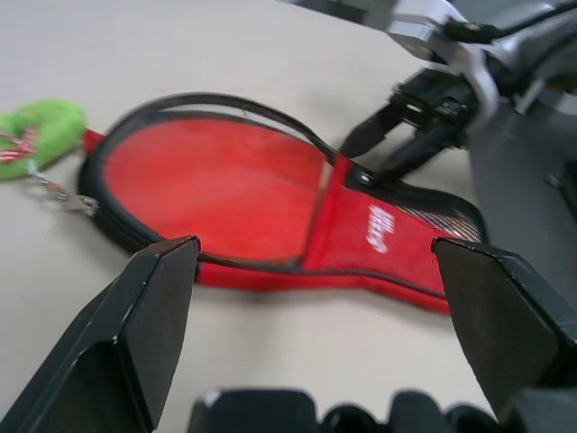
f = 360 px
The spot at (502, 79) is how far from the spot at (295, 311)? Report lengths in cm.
22.9

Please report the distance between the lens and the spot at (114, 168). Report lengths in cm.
21.8

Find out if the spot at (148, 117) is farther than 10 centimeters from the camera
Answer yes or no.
yes

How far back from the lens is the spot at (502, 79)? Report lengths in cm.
26.3

